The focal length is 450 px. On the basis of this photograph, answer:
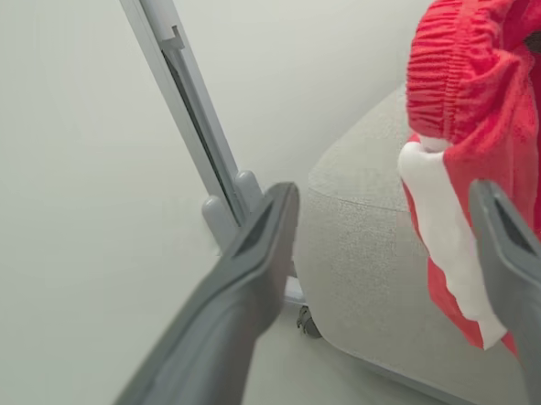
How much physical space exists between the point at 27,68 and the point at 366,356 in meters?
0.510

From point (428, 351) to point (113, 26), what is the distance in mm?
556

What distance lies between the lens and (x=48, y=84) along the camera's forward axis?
0.588m

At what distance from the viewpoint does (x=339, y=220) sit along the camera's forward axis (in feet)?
1.557

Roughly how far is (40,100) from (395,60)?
2.711 ft

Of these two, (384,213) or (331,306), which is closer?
(384,213)

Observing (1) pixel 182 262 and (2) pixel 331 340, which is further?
(1) pixel 182 262

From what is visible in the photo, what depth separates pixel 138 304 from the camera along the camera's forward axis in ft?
2.359

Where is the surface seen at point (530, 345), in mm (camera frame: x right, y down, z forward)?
(42, 24, 67)

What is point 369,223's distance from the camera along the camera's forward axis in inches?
17.46

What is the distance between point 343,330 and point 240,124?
0.406 meters

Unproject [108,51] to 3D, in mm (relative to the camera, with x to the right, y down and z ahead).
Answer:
(-202, -195, 627)

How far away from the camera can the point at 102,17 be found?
615 mm

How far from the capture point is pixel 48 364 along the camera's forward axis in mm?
643

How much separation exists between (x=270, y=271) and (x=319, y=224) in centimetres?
41.5

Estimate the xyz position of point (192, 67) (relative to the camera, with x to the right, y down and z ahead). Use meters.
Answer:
(-0.114, -0.206, 0.714)

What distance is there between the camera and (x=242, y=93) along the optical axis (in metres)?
0.790

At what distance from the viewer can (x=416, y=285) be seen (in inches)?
16.26

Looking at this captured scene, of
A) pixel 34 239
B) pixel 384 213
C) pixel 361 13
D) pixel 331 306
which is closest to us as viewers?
pixel 384 213

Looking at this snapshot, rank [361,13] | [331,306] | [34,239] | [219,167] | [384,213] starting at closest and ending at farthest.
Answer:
[384,213] < [331,306] < [34,239] < [219,167] < [361,13]

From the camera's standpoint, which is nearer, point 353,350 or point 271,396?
point 353,350

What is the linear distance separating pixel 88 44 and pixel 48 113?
0.099m

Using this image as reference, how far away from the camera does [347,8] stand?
944 mm
